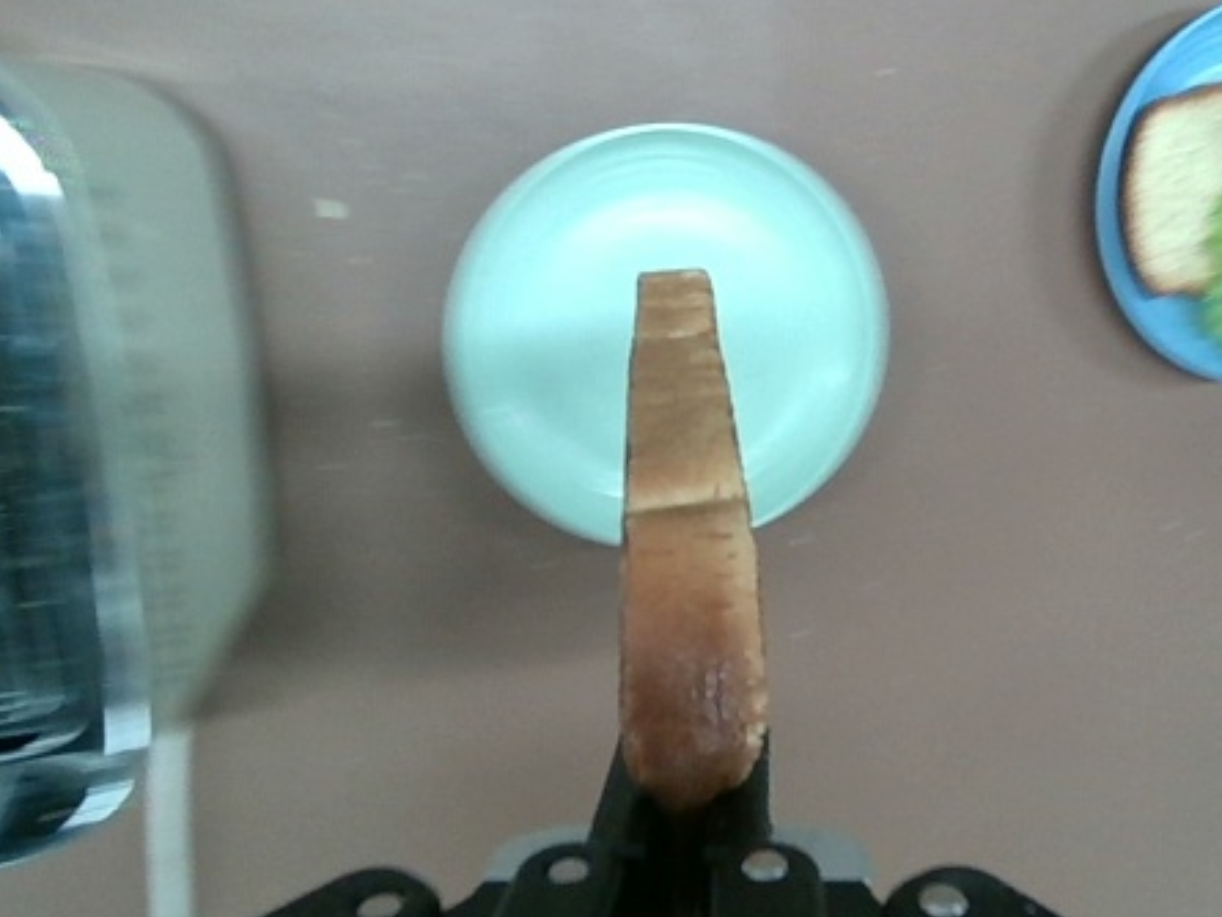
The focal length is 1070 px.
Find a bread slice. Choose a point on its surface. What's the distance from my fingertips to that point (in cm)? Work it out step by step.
Where the fingertips would meet: pixel (692, 785), depth ≈ 16.4 cm
Bread slice: pixel (1193, 144), depth ≈ 53.0 cm
Ahead = object depth − fingertip depth = 53.0 − 16.4 = 36.6 cm
Right of the fingertips ≈ 22.8 cm
Down from the fingertips ≈ -18.2 cm
Distance = √(ahead² + right² + down²) = √(36.6² + 22.8² + (-18.2)²) = 46.8 cm
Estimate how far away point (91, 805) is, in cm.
32.7
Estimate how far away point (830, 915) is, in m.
0.11
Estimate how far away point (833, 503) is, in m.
0.55
